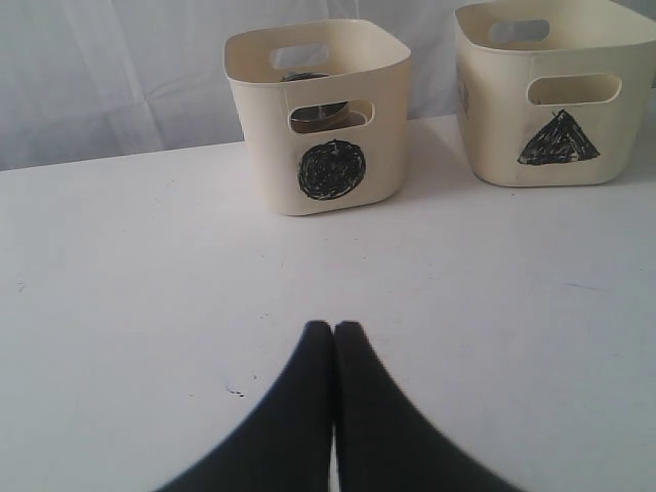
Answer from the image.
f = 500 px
Width of the circle bin at x=315, y=168 please.
6.2 inches
